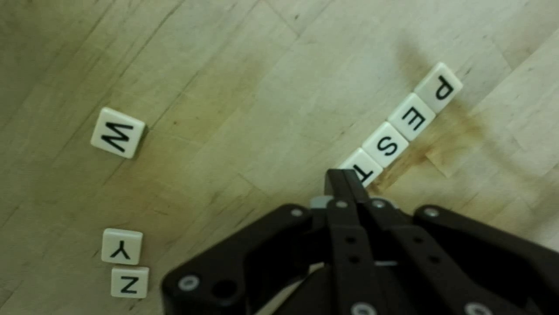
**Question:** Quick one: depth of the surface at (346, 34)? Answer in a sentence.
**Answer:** Its depth is about 0.148 metres.

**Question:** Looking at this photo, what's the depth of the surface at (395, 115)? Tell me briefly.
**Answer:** 0.164 metres or so.

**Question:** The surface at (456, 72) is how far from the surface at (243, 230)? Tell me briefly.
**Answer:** About 0.133 metres, straight-line.

